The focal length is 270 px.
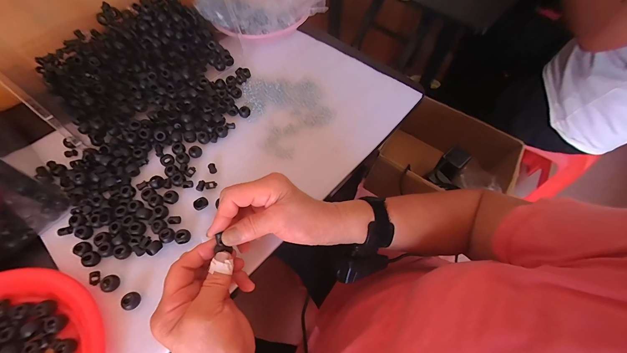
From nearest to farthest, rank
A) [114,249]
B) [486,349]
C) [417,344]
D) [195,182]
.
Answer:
[486,349] < [417,344] < [114,249] < [195,182]

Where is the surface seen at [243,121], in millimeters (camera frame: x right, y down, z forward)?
(-109, -85, 415)

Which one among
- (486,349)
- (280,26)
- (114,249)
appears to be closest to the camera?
(486,349)

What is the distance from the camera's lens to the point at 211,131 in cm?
39.5

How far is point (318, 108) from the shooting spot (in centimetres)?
42.3

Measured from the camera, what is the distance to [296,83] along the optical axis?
0.449m

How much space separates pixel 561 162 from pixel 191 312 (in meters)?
1.177

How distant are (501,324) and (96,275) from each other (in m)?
0.398

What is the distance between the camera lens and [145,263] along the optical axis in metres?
0.312

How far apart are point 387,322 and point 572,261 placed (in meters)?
0.168

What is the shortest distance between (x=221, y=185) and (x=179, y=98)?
164mm

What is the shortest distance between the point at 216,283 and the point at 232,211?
0.220ft

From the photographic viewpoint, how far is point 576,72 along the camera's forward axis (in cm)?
57.0

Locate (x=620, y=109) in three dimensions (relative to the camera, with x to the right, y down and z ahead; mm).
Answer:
(642, -139, 557)

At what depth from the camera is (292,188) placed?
269 millimetres

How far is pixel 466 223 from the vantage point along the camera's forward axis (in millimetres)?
311

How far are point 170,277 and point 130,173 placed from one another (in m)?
0.184

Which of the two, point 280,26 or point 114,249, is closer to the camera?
point 114,249

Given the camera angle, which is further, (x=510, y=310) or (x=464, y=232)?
(x=464, y=232)

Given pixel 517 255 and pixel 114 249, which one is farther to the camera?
pixel 114 249

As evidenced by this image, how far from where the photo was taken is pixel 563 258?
0.700 feet

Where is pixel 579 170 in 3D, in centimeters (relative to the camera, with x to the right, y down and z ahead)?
(95.7, -2.2, 95.8)

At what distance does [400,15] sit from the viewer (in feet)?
3.016
